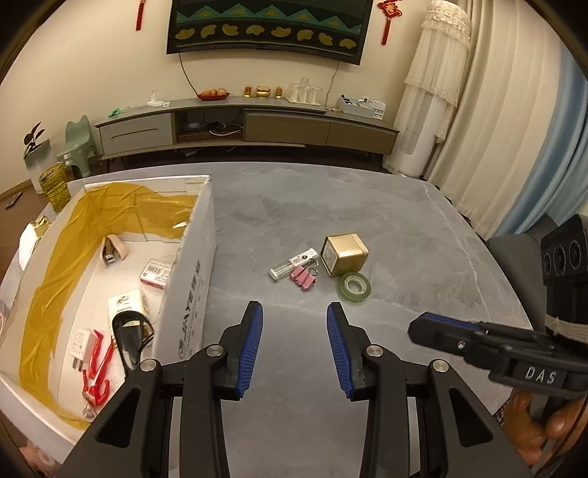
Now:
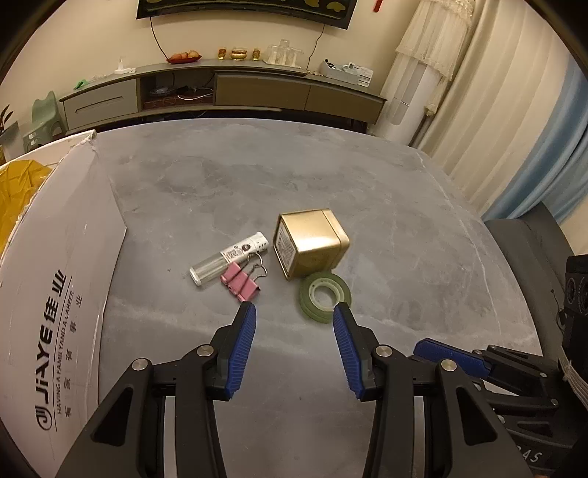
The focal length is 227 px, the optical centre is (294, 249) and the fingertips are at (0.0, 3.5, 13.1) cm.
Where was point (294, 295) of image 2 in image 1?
[336, 286]
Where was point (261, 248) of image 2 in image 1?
[314, 257]
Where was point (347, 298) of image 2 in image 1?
[367, 289]
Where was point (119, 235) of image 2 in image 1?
[214, 248]
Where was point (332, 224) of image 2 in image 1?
[357, 242]
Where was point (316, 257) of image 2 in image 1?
[349, 262]
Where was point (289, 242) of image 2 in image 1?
[333, 252]
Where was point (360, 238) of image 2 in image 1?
[377, 252]
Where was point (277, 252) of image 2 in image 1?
[323, 260]
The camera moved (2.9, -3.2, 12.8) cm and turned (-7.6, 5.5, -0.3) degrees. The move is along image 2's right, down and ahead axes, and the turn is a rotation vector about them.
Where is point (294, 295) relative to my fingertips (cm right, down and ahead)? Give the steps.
Same point in image 1: (336, 286)
Lens distortion: small
Corrected for the turn = (336, 286) rotated by (7.6, -5.5, 0.3) degrees = (313, 255)
Disparity in y = 255 - 295 = -40 px
Pixels from centre = 255 - 249 = 6 px
Depth = (focal length × move down - pixels from centre × move ahead) / disparity = (227 × (-3.2) - 6 × 12.8) / (-40) = (-726.4 - 76.8) / (-40) = -803.2 / (-40) = 20.1 cm
Right of the camera = (x - centre x) × depth / focal length = (294 - 294) × 20.1 / 227 = 0.0 cm
Down from the camera = (y - centre y) × depth / focal length = (295 - 249) × 20.1 / 227 = 4.1 cm
Offset = (right, down, depth) - fingertips = (0.0, 4.1, 20.1) - (0.0, 3.5, 13.1) = (0.0, 0.6, 7.0) cm
Between the fingers? no
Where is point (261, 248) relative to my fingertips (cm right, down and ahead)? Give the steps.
Same point in image 1: (314, 257)
Lens distortion: small
Corrected for the turn = (314, 257) rotated by (7.6, -5.5, 0.3) degrees = (292, 227)
Disparity in x = 292 - 261 = 31 px
Pixels from centre = 292 - 294 = -2 px
Depth = (focal length × move right - pixels from centre × move ahead) / disparity = (227 × 2.9 - (-2) × 12.8) / 31 = (658.3 - (-25.6)) / 31 = 683.9 / 31 = 22.1 cm
Right of the camera = (x - centre x) × depth / focal length = (261 - 294) × 22.1 / 227 = -3.2 cm
Down from the camera = (y - centre y) × depth / focal length = (248 - 249) × 22.1 / 227 = -0.1 cm
Offset = (right, down, depth) - fingertips = (-3.2, -0.1, 22.1) - (0.0, 3.5, 13.1) = (-3.2, -3.6, 9.0) cm
Between the fingers? no
